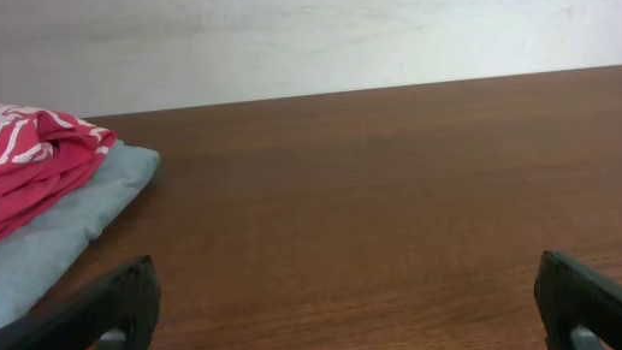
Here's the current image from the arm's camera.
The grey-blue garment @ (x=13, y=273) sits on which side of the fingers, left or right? Left, no doubt.
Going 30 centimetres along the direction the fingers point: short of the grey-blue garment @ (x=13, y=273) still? No.
